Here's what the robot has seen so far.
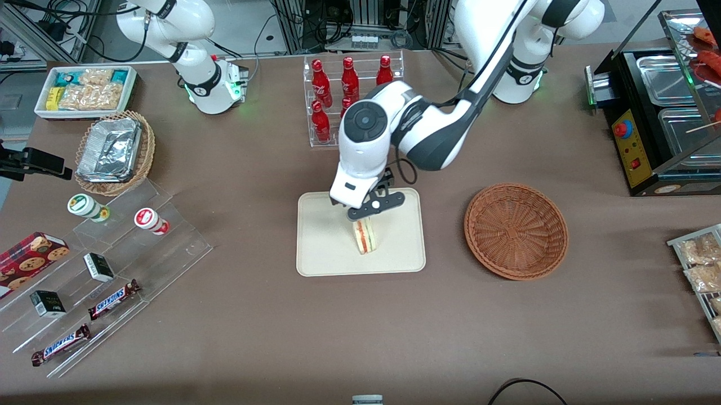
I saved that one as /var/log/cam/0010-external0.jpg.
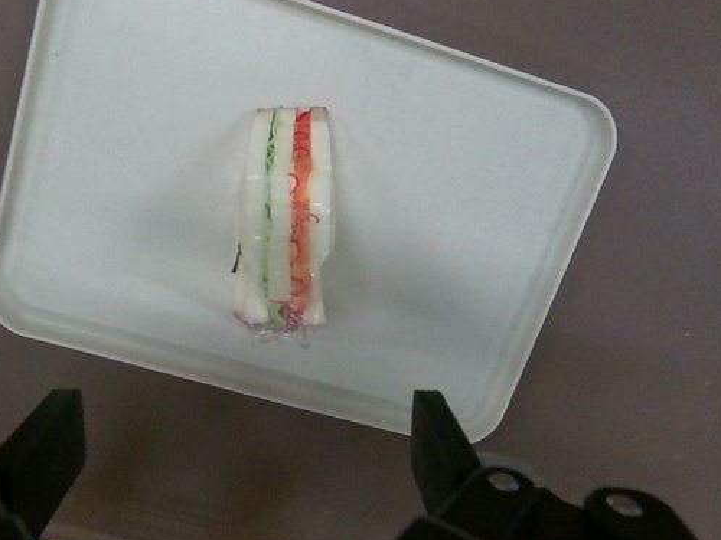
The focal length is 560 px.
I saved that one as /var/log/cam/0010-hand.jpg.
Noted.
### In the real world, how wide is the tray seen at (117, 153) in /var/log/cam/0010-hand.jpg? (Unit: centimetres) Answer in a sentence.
The true width of the tray seen at (117, 153) in /var/log/cam/0010-hand.jpg is 26.9 centimetres.

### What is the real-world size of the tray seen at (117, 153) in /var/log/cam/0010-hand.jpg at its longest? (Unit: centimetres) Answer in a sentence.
The longest side of the tray seen at (117, 153) in /var/log/cam/0010-hand.jpg is approximately 38.7 centimetres.

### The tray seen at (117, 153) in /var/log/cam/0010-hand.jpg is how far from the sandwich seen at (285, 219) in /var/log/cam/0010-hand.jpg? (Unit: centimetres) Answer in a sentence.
The 3D distance between the sandwich seen at (285, 219) in /var/log/cam/0010-hand.jpg and the tray seen at (117, 153) in /var/log/cam/0010-hand.jpg comes to 13.3 centimetres.

